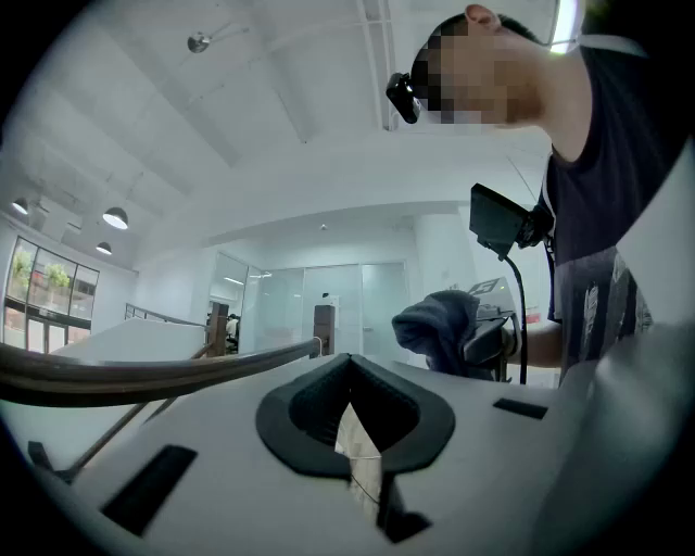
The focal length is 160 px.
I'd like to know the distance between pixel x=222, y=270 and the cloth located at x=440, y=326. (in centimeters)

372.4 centimeters

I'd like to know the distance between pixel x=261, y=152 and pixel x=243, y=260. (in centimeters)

217.7 centimeters

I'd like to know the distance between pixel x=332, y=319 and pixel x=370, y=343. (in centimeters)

191.1 centimeters

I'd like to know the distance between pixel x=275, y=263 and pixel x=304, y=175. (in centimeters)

258.0 centimeters

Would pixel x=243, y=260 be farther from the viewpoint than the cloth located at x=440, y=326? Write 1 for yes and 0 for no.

1

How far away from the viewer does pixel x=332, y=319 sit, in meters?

1.297 meters

